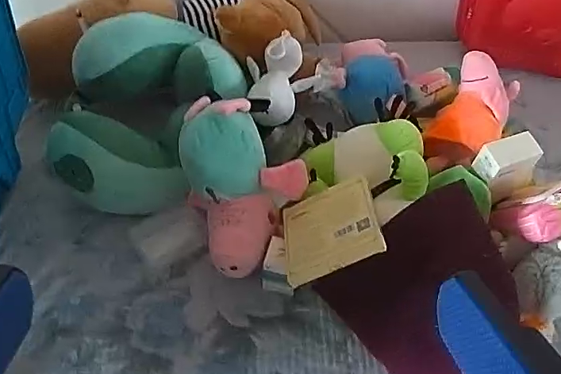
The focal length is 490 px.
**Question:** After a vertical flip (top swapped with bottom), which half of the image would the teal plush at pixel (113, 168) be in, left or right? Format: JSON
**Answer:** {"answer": "left"}

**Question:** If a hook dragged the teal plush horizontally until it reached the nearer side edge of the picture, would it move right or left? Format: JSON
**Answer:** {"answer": "left"}

